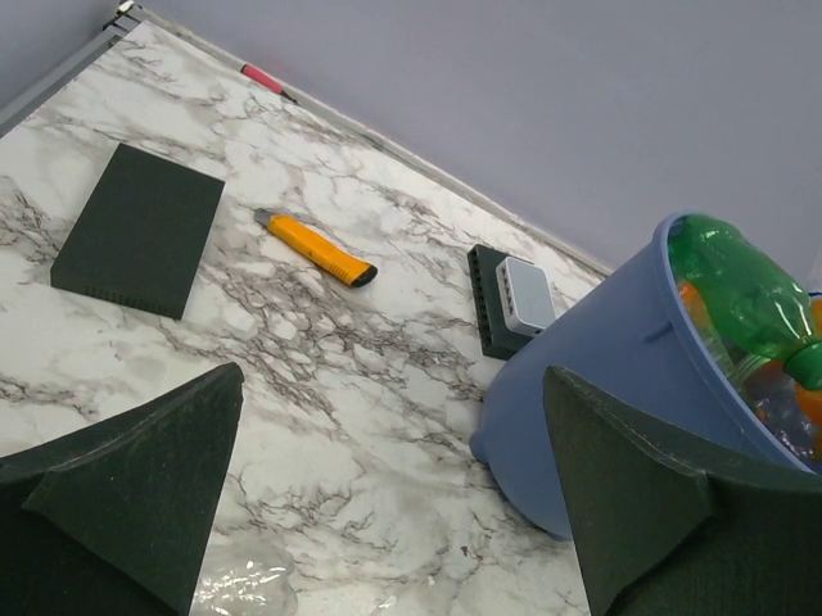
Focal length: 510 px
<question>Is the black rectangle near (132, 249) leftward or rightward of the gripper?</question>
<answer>left</answer>
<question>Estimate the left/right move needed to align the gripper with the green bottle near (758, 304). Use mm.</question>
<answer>right by 241 millimetres</answer>
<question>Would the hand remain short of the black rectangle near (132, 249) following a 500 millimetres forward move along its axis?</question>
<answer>no</answer>
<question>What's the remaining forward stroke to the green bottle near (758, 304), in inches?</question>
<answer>5.6 inches</answer>
